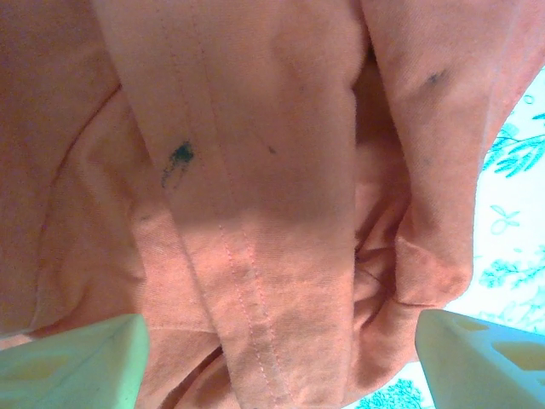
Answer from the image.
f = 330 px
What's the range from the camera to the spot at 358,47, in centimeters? 9.9 cm
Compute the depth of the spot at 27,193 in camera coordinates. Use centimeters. 8.9 cm
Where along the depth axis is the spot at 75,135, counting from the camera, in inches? 3.7 in
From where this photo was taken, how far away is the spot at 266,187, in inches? 4.1 in
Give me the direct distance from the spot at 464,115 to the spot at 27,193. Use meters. 0.124 m
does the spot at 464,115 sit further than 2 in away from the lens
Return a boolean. true
